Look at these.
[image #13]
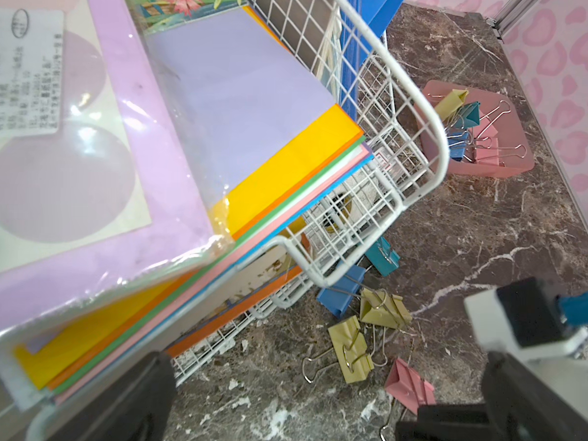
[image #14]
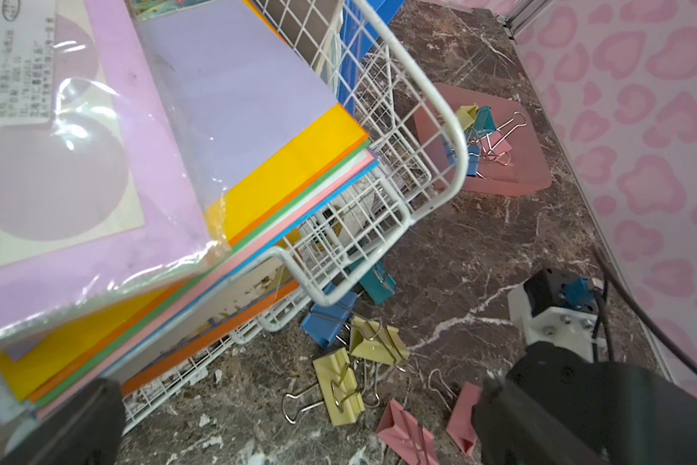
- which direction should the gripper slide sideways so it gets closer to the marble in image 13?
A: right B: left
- A
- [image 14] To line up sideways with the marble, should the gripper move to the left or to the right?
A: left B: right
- A
